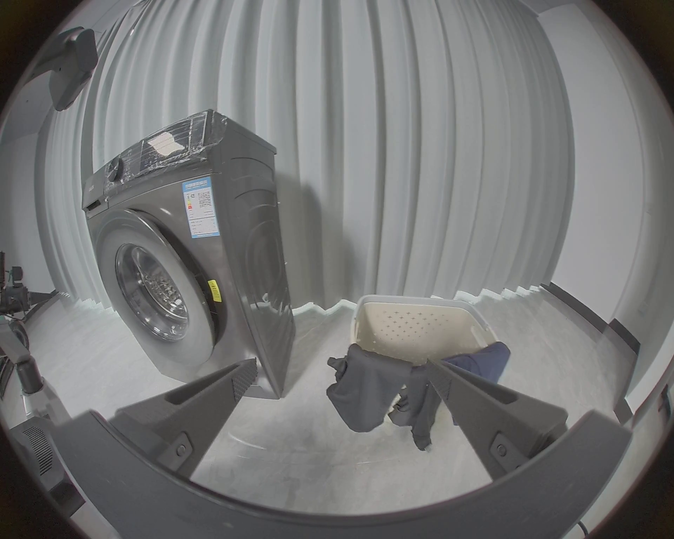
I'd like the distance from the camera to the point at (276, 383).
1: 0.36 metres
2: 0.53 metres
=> 2: 0.53 metres
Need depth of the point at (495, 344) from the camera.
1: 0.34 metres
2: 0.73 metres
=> 1: 0.34 metres
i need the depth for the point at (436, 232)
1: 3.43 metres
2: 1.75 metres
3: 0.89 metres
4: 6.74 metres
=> 3: 0.89 metres
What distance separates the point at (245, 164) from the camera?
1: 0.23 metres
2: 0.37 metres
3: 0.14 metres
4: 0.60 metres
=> 2: 0.37 metres
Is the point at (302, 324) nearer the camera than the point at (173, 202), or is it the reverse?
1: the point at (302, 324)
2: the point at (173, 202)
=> 2: the point at (173, 202)
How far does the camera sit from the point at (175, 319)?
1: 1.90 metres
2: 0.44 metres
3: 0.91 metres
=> 2: 0.44 metres
